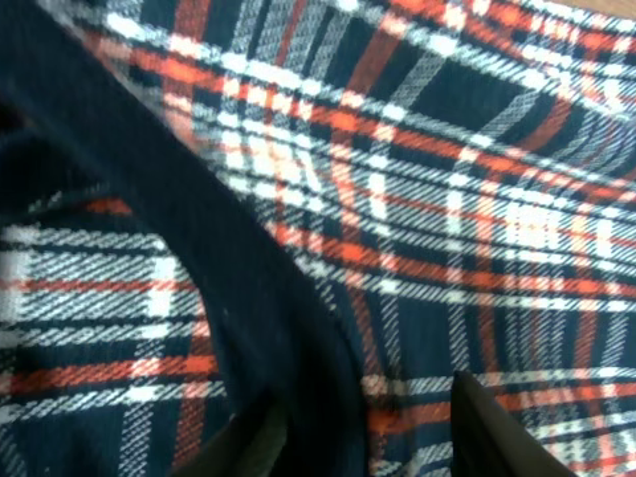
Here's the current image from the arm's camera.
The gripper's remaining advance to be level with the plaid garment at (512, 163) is 67 millimeters.
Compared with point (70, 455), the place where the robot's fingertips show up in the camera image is higher.
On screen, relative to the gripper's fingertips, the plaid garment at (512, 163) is higher.
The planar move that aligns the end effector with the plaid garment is 45 millimeters right and 32 millimeters up.
